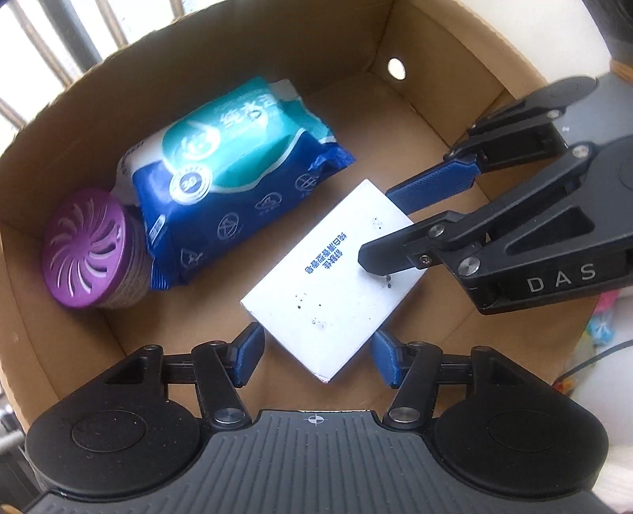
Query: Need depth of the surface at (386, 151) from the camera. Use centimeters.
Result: around 18.2 cm
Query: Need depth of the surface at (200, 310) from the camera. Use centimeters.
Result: around 16.3 cm
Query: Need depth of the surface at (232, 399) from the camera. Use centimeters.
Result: around 6.9 cm
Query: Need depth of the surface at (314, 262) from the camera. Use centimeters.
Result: around 12.9 cm
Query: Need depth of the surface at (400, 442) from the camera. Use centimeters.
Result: around 5.3 cm
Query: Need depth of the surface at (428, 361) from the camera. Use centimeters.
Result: around 8.6 cm
